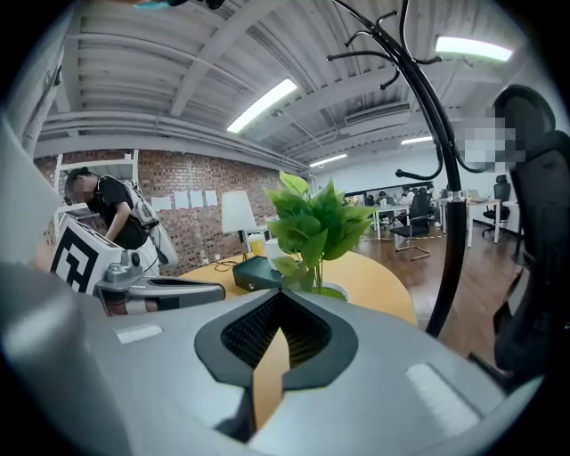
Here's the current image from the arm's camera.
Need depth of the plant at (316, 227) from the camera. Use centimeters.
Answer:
Depth: 15.7 centimeters.
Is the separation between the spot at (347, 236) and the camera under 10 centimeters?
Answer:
nope
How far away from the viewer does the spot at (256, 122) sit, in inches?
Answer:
Roughly 95.0 inches from the viewpoint.
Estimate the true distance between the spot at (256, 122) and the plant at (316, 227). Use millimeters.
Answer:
3125 millimeters or so.
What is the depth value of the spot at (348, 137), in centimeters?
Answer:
Its depth is about 280.3 centimeters.
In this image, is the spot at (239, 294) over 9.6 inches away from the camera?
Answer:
yep
